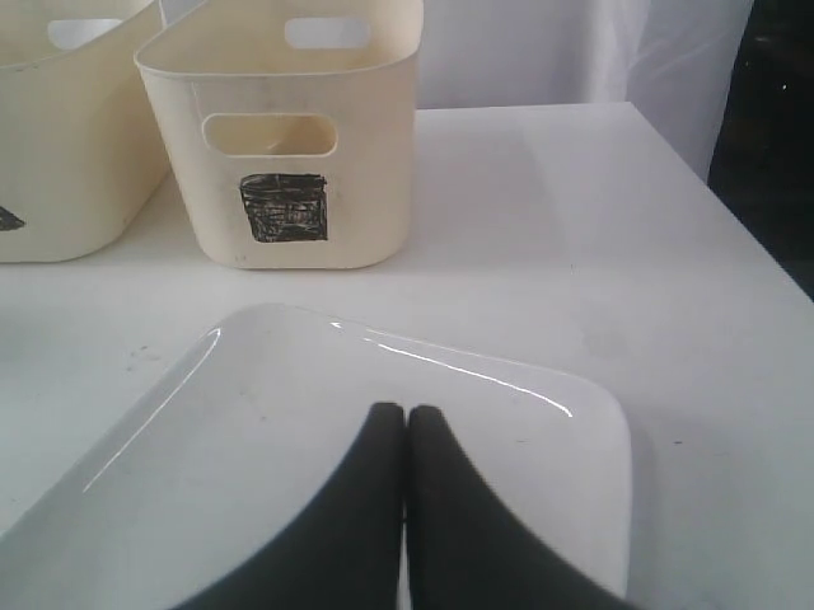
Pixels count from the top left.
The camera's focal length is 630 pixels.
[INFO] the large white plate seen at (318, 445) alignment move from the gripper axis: Left 43 millimeters, down 123 millimeters.
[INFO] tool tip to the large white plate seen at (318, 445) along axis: 176 millimeters.
